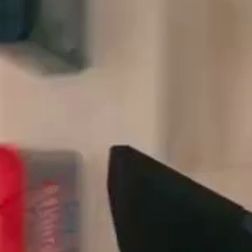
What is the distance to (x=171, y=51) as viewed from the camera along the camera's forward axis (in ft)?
1.394

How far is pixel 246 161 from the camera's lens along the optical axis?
0.406m

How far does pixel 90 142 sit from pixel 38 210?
6.5 centimetres

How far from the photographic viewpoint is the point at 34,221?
0.731 ft

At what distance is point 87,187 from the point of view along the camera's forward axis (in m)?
0.281

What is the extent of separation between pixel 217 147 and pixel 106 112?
15.3 centimetres

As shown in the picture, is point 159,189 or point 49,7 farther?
point 49,7

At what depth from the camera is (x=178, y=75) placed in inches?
16.63

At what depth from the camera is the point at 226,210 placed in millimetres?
83

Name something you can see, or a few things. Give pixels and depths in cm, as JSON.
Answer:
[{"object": "red tin", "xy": [8, 227], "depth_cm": 20.5}]

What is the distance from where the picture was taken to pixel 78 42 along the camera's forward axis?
270mm

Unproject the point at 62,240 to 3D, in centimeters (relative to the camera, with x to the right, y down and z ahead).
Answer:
(-3.2, 5.7, 25.5)

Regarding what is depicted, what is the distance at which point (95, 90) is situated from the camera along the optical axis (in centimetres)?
28.3

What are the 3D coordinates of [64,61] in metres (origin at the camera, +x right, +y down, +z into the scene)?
(-0.031, -0.033, 0.257)

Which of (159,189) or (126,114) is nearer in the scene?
(159,189)

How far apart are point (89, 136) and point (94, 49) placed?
49 mm

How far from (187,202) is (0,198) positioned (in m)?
0.136

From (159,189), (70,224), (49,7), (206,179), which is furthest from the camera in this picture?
(206,179)
